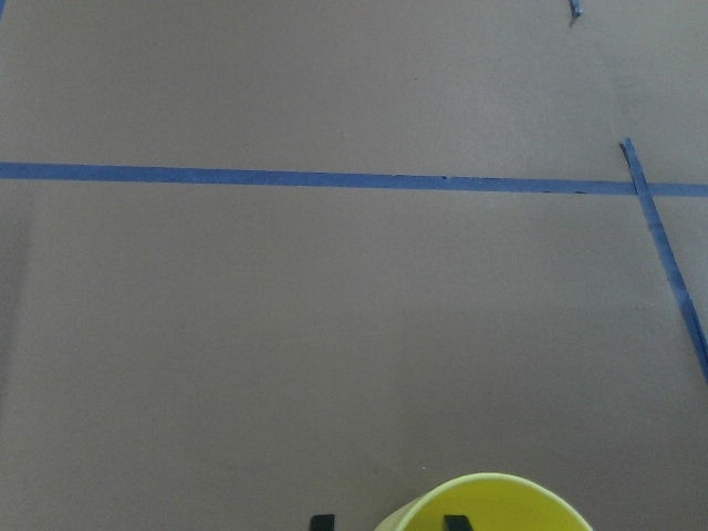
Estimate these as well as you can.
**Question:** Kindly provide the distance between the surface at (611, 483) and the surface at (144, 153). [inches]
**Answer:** 11.7 in

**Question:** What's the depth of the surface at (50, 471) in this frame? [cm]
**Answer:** 21.3 cm

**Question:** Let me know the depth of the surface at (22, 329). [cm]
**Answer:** 23.5 cm

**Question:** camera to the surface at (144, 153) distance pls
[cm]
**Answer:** 28.3 cm

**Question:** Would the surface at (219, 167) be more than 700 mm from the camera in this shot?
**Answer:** no

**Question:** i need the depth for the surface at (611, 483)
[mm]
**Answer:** 253 mm

